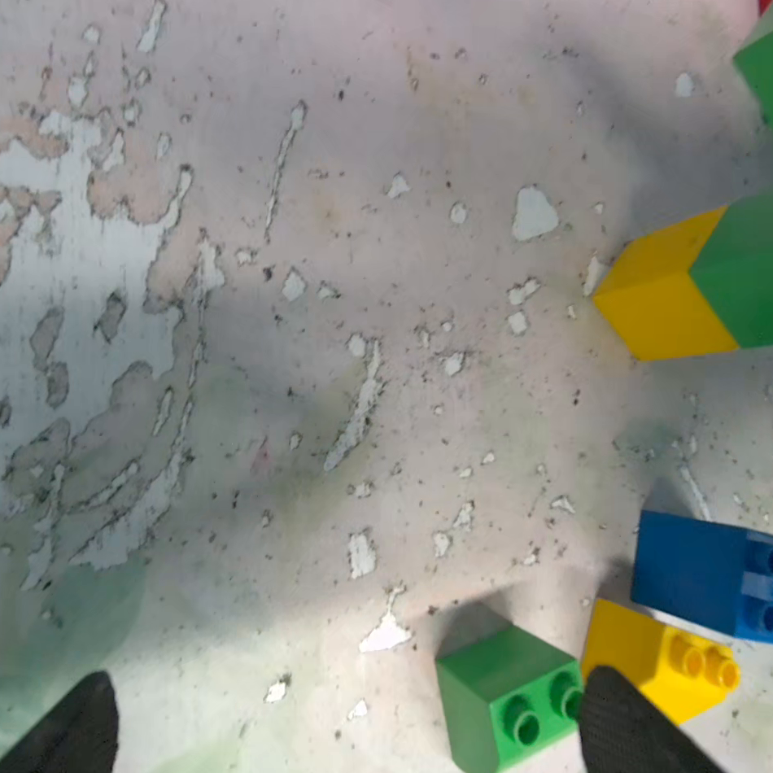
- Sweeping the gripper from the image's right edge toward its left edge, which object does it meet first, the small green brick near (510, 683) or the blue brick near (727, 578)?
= the blue brick
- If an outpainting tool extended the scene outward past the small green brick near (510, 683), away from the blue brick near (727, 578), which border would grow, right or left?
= left
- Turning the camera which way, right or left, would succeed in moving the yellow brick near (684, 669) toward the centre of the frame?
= right
